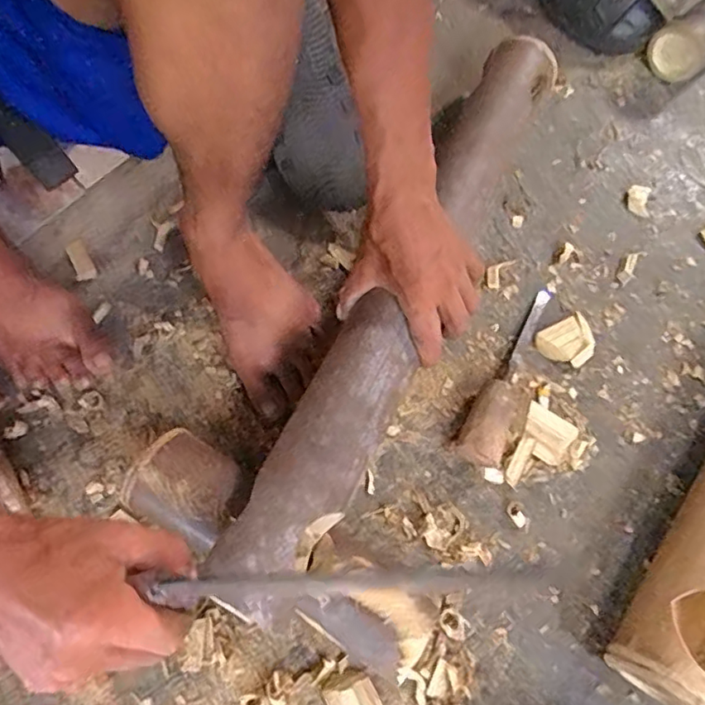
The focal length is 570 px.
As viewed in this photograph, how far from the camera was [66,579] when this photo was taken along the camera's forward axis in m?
0.296

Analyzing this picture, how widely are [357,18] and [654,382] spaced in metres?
0.455

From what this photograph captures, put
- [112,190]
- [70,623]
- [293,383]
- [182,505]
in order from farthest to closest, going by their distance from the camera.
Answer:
[112,190] > [293,383] > [182,505] > [70,623]

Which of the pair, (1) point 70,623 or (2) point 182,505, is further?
(2) point 182,505

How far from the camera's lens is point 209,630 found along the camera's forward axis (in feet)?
1.599

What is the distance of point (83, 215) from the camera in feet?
2.018

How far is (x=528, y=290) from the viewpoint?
0.629m

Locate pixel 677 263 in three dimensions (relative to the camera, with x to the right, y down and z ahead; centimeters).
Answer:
(37.6, -10.3, 66.0)

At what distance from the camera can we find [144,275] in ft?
2.000

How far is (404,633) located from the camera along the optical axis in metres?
0.450

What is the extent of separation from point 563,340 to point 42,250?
56.2 centimetres

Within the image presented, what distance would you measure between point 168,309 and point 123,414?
11.7 cm

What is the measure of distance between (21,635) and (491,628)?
1.243ft

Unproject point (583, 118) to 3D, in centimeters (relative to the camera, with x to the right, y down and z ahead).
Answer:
(29.3, -29.6, 72.3)

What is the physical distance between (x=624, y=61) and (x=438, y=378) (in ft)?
1.731

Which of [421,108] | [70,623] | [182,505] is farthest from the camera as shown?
[182,505]

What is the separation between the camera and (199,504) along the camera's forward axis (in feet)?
1.572

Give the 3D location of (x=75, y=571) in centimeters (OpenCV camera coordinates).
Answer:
(-14.6, 11.5, 30.0)

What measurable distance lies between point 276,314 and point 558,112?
457mm

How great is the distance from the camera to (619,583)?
0.527 meters

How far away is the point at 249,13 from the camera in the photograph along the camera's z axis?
0.279m

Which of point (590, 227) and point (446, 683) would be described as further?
point (590, 227)
